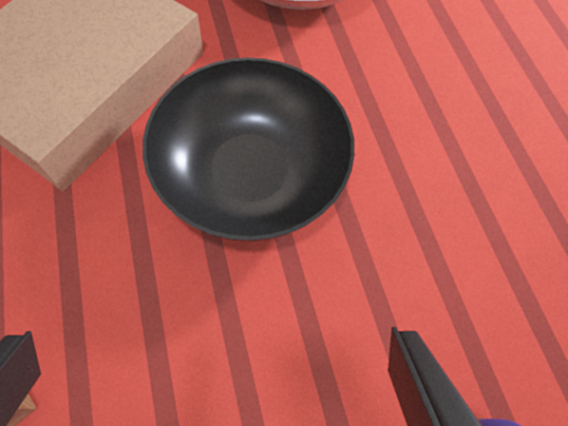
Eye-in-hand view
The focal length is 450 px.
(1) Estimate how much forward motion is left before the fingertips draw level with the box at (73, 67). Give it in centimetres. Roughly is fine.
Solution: That'd be 30 centimetres.
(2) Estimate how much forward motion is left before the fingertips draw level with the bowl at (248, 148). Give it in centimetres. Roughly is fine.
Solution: That'd be 30 centimetres.
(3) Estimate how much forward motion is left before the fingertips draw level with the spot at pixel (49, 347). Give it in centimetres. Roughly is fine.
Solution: That'd be 18 centimetres.
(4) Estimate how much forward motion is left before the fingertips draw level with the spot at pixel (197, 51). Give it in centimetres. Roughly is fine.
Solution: That'd be 37 centimetres.
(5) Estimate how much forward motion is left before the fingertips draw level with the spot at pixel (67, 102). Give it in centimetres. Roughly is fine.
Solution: That'd be 28 centimetres.
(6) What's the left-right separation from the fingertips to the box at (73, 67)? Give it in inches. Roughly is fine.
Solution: That's 6 inches left.
